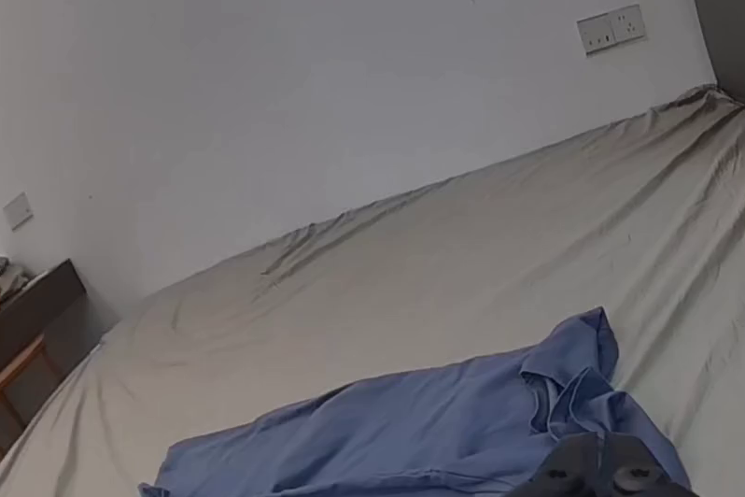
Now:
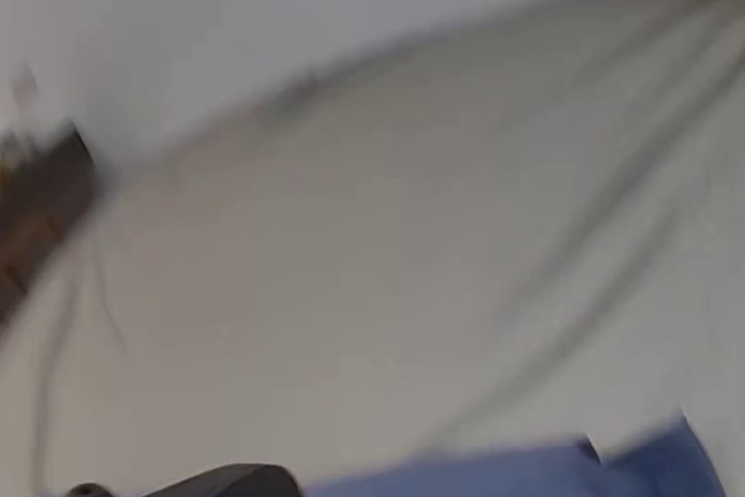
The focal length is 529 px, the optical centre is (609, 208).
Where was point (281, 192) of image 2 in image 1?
[292, 351]
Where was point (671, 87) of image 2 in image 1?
[681, 240]
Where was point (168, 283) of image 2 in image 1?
[178, 437]
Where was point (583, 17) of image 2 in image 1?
[582, 168]
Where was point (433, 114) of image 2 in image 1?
[444, 273]
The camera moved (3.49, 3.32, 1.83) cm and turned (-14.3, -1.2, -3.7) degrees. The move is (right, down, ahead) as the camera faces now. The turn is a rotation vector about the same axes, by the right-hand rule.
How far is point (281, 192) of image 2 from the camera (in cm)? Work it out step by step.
In image 1: (292, 351)
Lens distortion: too large to triangulate
Estimated depth ≈ 77.9 cm
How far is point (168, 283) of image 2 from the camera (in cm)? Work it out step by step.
In image 1: (178, 437)
Lens distortion: too large to triangulate
Estimated depth ≈ 64.2 cm
